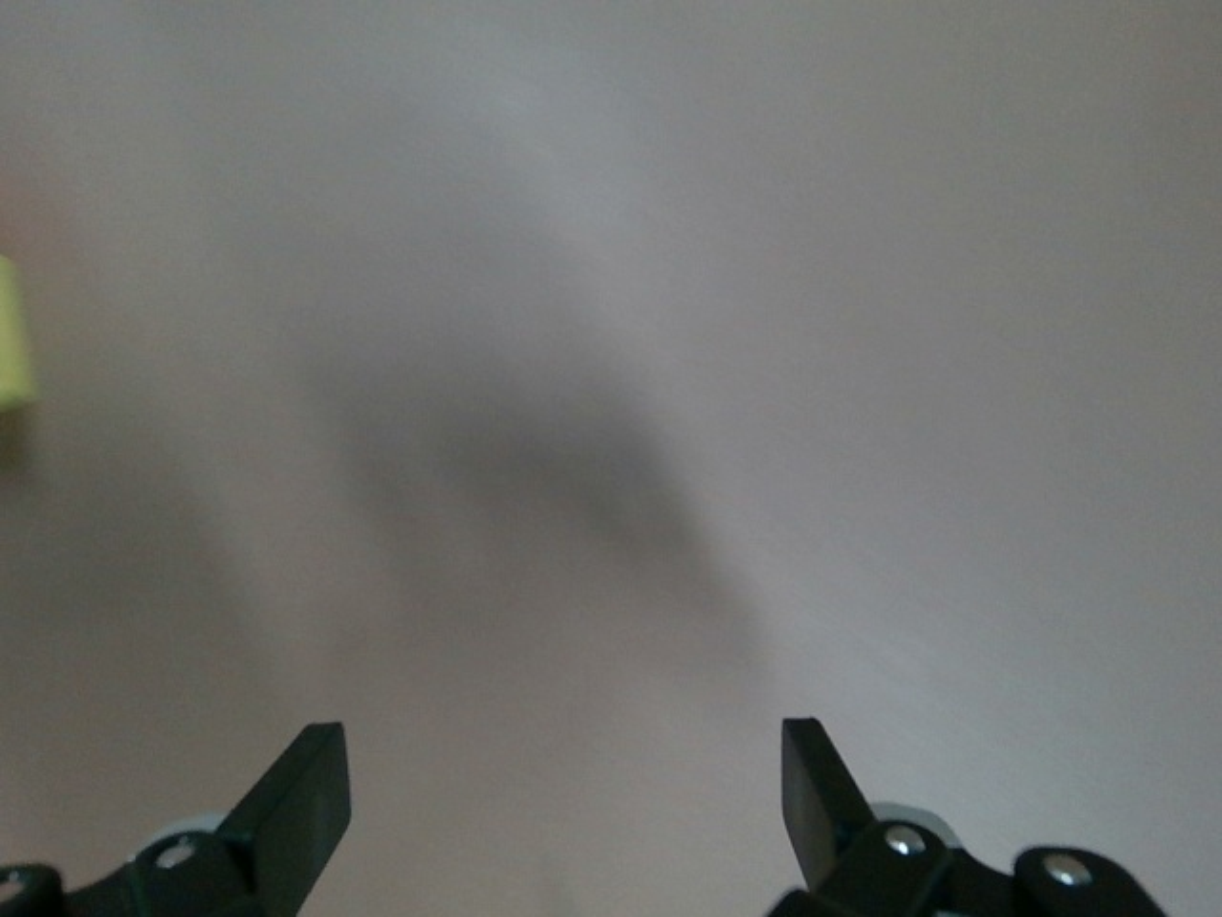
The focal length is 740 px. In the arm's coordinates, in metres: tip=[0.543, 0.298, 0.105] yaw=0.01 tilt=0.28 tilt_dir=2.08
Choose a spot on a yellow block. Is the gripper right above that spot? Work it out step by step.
Yellow block: pixel (14, 344)
Going straight down, the gripper lands at: (624, 660)
Offset right in the picture ~ -0.260 m
Offset up in the picture ~ 0.131 m
Picture right, in the arm's axes = (cos(yaw), sin(yaw)) = (cos(0.01), sin(0.01)) = (1.000, 0.010)
Picture up, in the arm's axes = (-sin(yaw), cos(yaw)) = (-0.010, 1.000)
Move = offset right * picture right + offset up * picture up = -0.260 * (1.000, 0.010) + 0.131 * (-0.010, 1.000) = (-0.261, 0.128) m
New position = tip + move = (0.543, 0.298) + (-0.261, 0.128) = (0.282, 0.426) m
Distance to move = sqrt((-0.261)**2 + 0.128**2) = 0.291 m
Lined up (within 0.02 m)? 0.291 >= 0.02, so no
